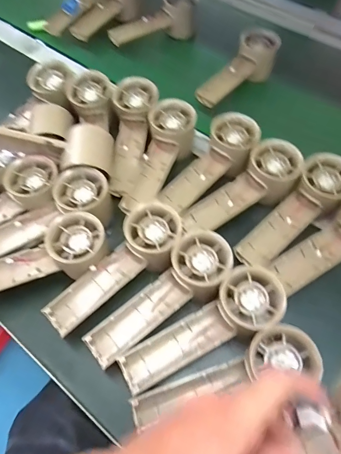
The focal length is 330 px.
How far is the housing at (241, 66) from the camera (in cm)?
48.7
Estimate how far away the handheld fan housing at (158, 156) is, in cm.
39.7
